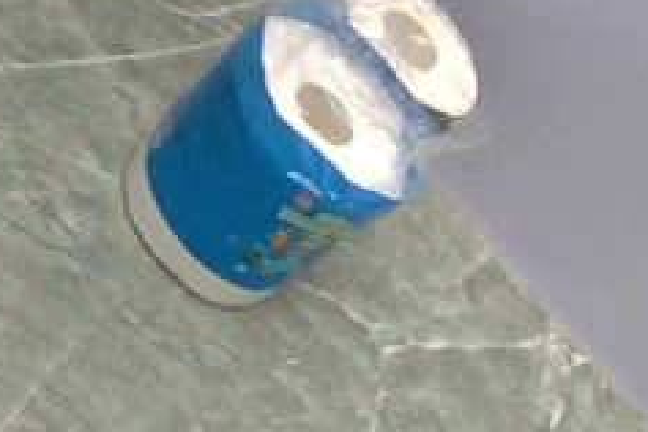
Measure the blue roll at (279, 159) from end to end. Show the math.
True size ≈ 14.3 cm
Edges: (169, 270), (370, 69)
Size in the image = √((370 - 169)² + (270 - 69)²) = 284 px
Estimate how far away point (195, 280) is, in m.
0.554
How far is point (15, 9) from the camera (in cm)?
57.5
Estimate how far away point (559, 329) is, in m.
0.739
